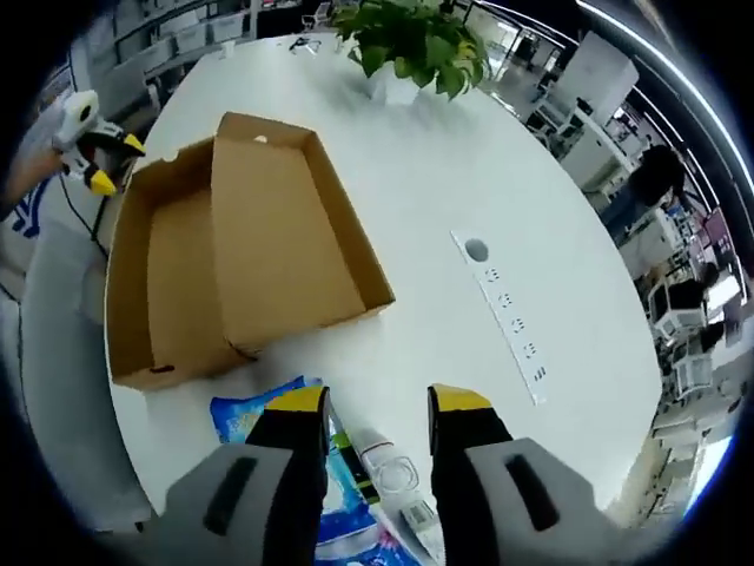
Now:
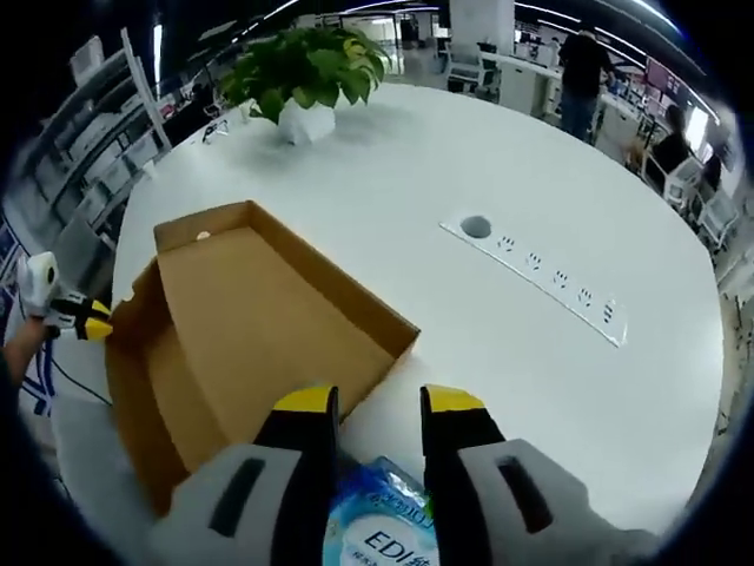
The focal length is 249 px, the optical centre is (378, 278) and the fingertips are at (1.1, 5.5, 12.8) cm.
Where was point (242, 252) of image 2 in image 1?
[287, 170]
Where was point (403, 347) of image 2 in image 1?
[376, 304]
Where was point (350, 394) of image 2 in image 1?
[318, 318]
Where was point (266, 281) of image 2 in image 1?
[299, 203]
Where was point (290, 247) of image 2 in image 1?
[328, 186]
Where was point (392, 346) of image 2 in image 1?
[369, 300]
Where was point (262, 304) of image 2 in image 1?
[289, 220]
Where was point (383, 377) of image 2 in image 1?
[350, 319]
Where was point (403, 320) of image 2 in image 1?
[388, 285]
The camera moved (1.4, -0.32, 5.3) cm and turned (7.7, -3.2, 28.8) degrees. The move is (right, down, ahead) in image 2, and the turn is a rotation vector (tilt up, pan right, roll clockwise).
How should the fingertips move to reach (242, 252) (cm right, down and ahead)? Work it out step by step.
In image 1: (287, 170)
Lens distortion: large, but it mostly cancels out here
Corrected for the turn = (287, 170) rotated by (-7.7, 3.2, -28.8) degrees = (275, 258)
Parallax in x = 275 − 242 = 33 px
Pixels from centre = 275 − 378 = -103 px
Depth = (focal length × move right − pixels from centre × move ahead) / parallax = (249 × 1.4 − (-103) × 5.3) / 33 = (348.6 − (-545.9)) / 33 = 894.5 / 33 = 27.1 cm
Right of the camera ≈ -16.7 cm
Down from the camera ≈ -3.2 cm
Offset = (right, down, depth) − fingertips = (-16.7, -3.2, 27.1) − (1.1, 5.5, 12.8) = (-17.8, -8.7, 14.3) cm
Between the fingers? no
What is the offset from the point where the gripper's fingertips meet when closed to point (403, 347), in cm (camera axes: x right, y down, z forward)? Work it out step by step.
In image 1: (376, 304)
Lens distortion: too large to triangulate
Depth ≈ 20.1 cm
Right of the camera ≈ 2.1 cm
Down from the camera ≈ 5.7 cm
Offset = (right, down, depth) − fingertips = (2.1, 5.7, 20.1) − (1.1, 5.5, 12.8) = (1.0, 0.2, 7.3) cm
Between the fingers? no
